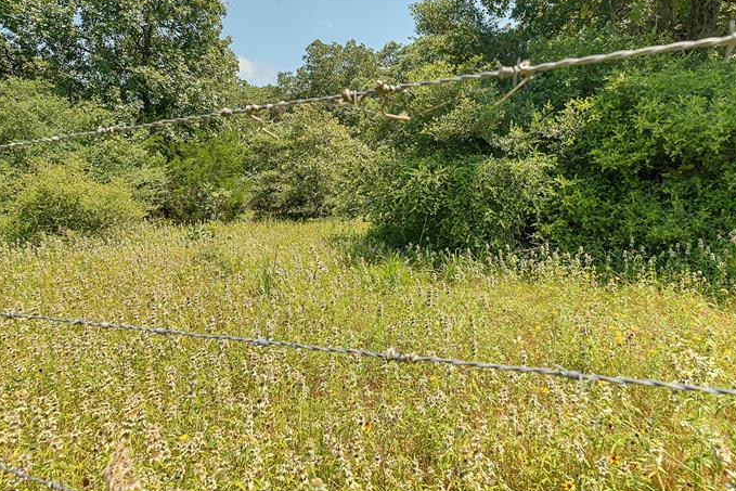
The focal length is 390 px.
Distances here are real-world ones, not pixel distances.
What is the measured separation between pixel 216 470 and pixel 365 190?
6689 millimetres

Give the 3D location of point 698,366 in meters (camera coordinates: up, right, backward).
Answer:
(-0.73, 2.05, -2.52)

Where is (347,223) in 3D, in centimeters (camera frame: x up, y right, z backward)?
(68, -59, -1104)

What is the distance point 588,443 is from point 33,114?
14543 millimetres

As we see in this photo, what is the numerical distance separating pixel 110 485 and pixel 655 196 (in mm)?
7524

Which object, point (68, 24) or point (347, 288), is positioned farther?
point (68, 24)

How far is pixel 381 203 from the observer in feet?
24.8

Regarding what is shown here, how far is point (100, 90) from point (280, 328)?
1764 centimetres

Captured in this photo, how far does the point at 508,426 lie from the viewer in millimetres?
2567

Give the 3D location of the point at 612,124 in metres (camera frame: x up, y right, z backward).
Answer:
(2.08, 4.12, -6.48)

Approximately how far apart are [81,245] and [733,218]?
1181 cm

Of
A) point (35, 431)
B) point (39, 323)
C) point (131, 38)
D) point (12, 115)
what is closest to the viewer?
point (35, 431)

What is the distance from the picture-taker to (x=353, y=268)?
20.5ft

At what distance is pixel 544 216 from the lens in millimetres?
6955

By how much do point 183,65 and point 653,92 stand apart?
17.4 metres

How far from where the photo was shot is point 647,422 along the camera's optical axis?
2.41 meters

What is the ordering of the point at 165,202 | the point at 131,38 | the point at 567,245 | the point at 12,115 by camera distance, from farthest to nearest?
1. the point at 131,38
2. the point at 165,202
3. the point at 12,115
4. the point at 567,245

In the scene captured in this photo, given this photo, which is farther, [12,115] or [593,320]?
[12,115]

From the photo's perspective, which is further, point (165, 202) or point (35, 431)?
point (165, 202)

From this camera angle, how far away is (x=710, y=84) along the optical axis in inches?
234

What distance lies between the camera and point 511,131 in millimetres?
6610

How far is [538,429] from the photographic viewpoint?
2403mm

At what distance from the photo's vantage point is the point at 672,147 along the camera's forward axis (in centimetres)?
608
